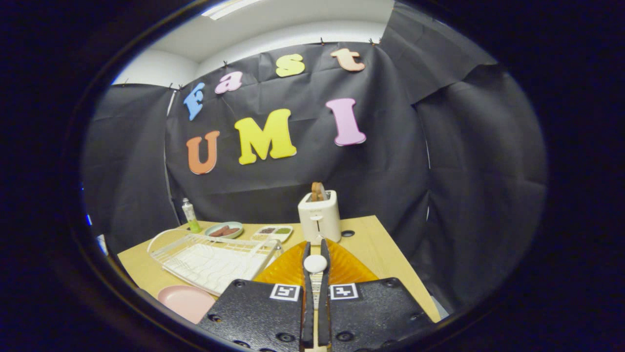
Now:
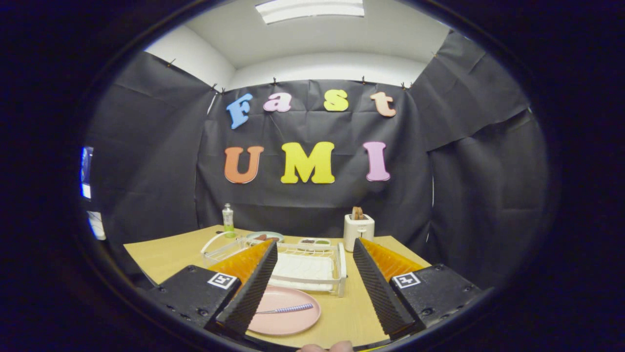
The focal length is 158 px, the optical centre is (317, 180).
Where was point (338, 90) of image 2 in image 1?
[291, 54]
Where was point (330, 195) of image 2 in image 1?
[294, 170]
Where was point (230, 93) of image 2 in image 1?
[186, 87]
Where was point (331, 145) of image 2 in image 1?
[287, 112]
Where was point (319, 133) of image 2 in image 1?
[272, 101]
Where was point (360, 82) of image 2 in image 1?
[318, 44]
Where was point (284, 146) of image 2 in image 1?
[237, 124]
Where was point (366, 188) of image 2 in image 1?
[337, 156]
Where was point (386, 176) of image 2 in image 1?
[361, 137]
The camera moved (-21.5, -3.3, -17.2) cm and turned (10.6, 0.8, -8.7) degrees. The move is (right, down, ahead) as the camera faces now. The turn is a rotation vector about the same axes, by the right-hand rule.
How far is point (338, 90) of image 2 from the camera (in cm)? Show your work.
In image 1: (291, 54)
Lens distortion: too large to triangulate
Depth by eye ≈ 109.7 cm
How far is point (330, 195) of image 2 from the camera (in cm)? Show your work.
In image 1: (294, 170)
Lens distortion: small
Corrected for the turn = (294, 170) rotated by (-10.6, -0.8, 8.7) degrees = (291, 196)
Parallax in x = 291 - 330 = -39 px
Pixels from centre = 291 - 317 = -26 px
Depth = (focal length · move right - pixels from centre · move ahead) / parallax = (158 · (-21.5) - (-26) · (-17.2)) / (-39) = (-3397 - 447.2) / (-39) = -3844.2 / (-39) = 98.6 cm
